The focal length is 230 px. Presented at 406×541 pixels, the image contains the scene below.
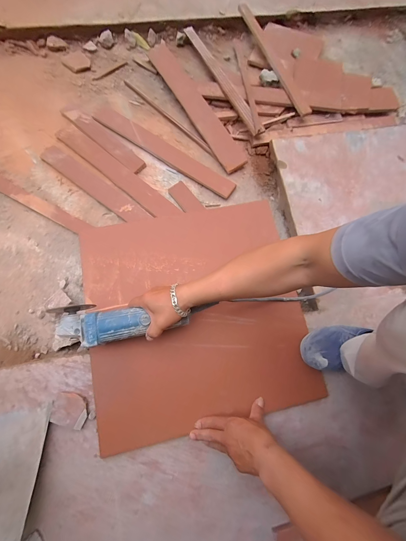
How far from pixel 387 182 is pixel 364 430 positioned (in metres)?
0.664

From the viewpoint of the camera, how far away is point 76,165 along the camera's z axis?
66.6 cm

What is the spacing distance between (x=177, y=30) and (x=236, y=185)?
0.629 metres

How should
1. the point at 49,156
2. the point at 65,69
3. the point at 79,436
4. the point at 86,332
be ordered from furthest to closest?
the point at 65,69 → the point at 49,156 → the point at 79,436 → the point at 86,332

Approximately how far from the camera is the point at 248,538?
1.453ft

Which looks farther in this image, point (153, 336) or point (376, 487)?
point (376, 487)

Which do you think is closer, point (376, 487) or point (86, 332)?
point (86, 332)

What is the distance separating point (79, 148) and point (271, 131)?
584mm

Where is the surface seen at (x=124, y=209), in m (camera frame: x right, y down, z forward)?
(-0.219, -0.169, 0.627)

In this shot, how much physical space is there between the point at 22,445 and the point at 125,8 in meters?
1.308

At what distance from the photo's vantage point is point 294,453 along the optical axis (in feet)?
1.567

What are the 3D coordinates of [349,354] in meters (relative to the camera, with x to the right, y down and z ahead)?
(0.297, 0.171, 0.458)

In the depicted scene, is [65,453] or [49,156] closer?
[65,453]

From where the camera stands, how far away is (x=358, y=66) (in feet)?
2.655

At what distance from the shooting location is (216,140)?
2.234 feet

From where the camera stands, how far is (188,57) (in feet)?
2.546

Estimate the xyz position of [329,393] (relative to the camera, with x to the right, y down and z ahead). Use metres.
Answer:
(0.289, 0.282, 0.517)

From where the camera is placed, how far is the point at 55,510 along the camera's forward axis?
435mm

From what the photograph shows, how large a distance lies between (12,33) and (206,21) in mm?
657

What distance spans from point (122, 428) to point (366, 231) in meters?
0.553

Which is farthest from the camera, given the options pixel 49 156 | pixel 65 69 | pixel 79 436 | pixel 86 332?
pixel 65 69

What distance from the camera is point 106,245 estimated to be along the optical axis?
551 millimetres

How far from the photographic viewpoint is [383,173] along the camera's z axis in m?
0.676
